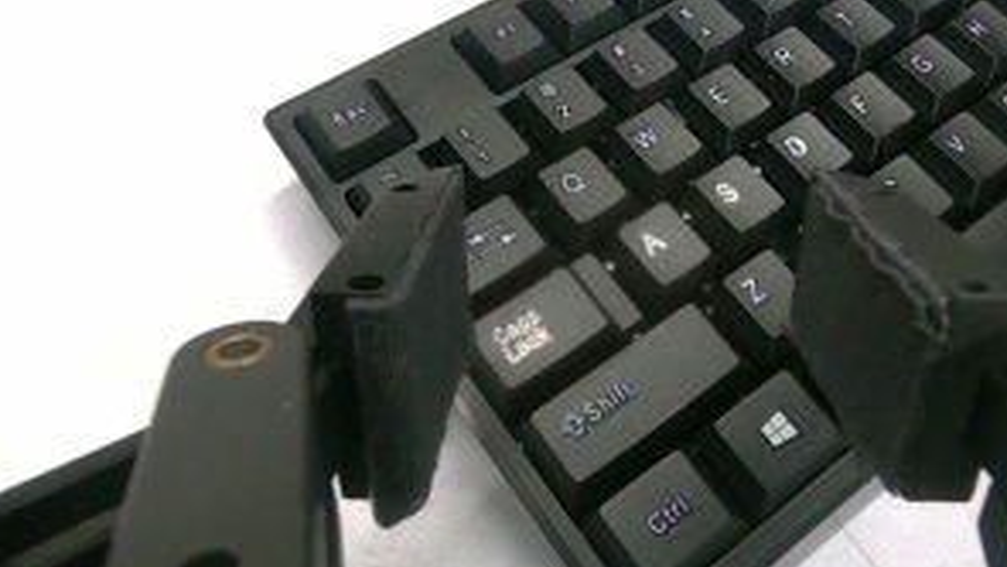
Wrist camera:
> What would the key @ column 616, row 418 measure tip to tip?
3.8 centimetres.
> Hey, how wide's the key @ column 616, row 418?
1.8 centimetres.
> Report the depth value at the key @ column 616, row 418.
12.3 centimetres.
